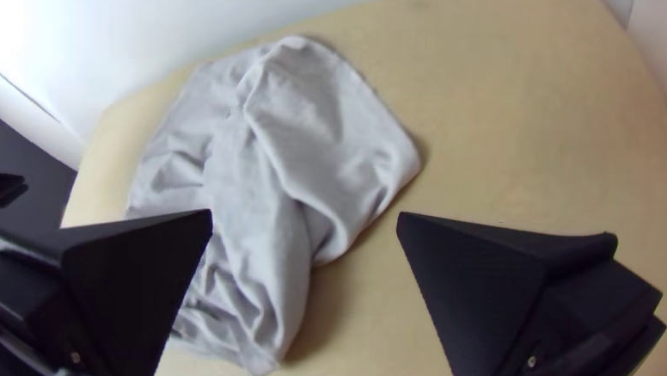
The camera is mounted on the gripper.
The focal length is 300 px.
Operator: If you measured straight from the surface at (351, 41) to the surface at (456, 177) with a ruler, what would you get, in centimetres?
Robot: 24.4 cm.
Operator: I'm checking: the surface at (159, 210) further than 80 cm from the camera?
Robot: No.
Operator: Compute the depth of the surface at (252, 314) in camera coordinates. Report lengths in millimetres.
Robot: 264 mm.
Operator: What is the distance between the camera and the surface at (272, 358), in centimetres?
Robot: 23.7 cm.
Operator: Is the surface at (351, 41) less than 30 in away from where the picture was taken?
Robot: Yes.
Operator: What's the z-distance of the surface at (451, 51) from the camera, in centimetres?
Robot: 30.8 cm.
